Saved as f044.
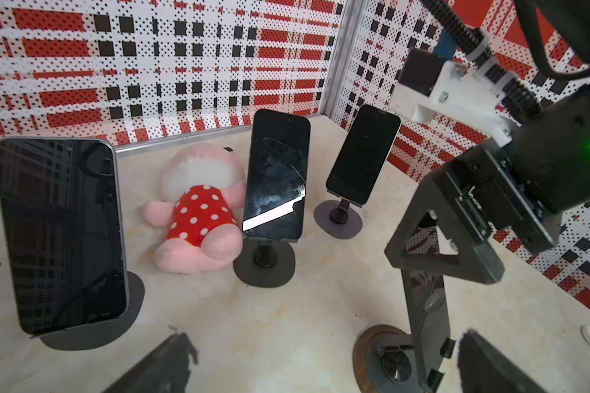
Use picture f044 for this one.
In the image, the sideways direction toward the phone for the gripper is left.
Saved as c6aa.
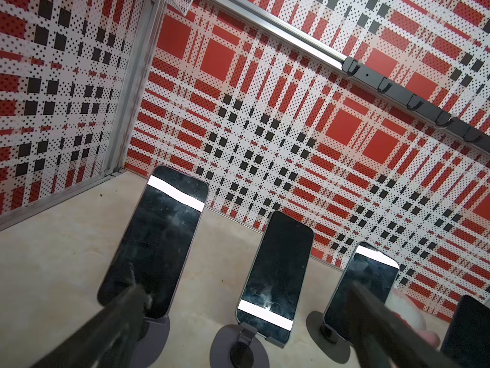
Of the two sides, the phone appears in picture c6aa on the left.
